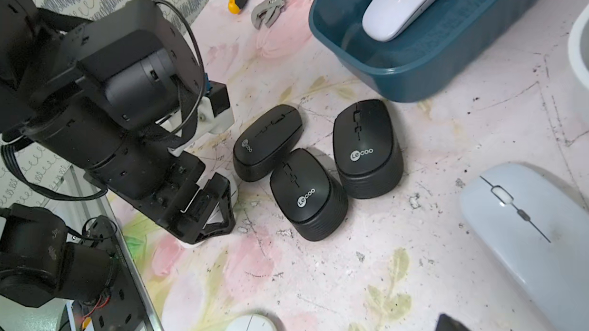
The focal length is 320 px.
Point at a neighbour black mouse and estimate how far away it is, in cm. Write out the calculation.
Pixel: (269, 137)
Edges: (236, 172), (297, 111)
Span in pixels = √((297 - 236)² + (172 - 111)²) = 86 px
Physical span ≈ 9.5 cm
Distance = focal length · physical span / span in pixels = 320 · 9.5 / 86 = 35.3 cm
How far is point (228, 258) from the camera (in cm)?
35.5
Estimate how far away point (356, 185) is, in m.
0.281
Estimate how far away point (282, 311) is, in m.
0.298
